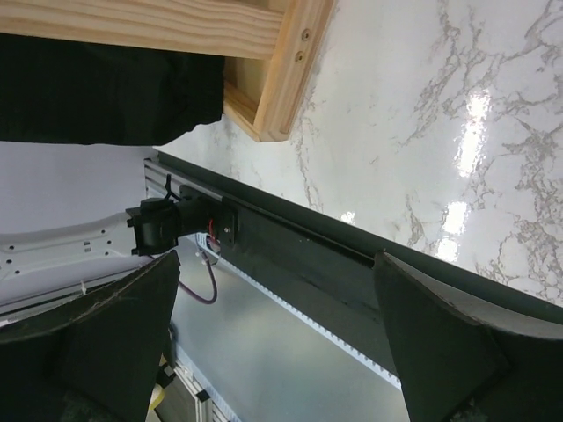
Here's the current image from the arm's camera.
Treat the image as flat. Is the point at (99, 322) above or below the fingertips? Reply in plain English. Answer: The point at (99, 322) appears below the fingertips in the image.
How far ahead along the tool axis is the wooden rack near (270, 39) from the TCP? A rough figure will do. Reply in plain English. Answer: 285 millimetres along the approach axis.
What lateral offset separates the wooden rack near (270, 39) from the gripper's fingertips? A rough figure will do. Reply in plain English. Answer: It's 6 millimetres left.
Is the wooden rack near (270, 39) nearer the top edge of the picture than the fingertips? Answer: Yes.
